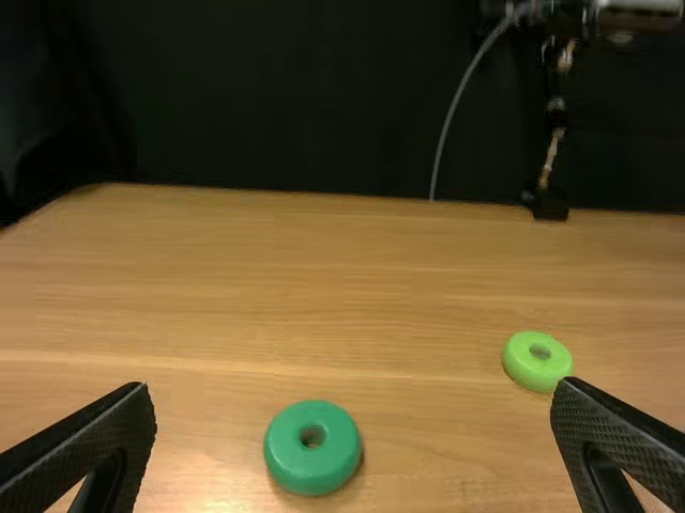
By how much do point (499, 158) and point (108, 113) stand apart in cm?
64.1

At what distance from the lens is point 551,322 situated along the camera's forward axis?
38.6cm

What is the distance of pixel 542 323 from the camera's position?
38.4cm

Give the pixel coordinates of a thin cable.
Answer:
(454, 107)

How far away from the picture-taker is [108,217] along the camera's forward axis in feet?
1.72

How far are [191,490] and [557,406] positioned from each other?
0.23 m

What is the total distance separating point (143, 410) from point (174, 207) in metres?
0.53

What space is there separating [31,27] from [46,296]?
36.1 cm

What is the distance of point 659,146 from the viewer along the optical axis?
27.19 inches

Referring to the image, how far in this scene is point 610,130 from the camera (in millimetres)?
685

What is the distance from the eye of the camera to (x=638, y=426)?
64 mm

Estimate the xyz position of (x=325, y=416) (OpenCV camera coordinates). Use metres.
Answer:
(-0.013, 0.101, 0.259)

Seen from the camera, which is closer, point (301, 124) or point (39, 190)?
point (39, 190)

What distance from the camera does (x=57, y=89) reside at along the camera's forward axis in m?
0.54

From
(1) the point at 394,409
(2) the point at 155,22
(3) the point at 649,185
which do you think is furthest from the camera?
(3) the point at 649,185

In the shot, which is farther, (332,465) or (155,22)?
(155,22)

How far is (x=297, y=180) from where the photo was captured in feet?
2.38

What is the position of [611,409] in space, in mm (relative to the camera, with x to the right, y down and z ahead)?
(44, 26, 68)

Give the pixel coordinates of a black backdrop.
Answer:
[267, 96]
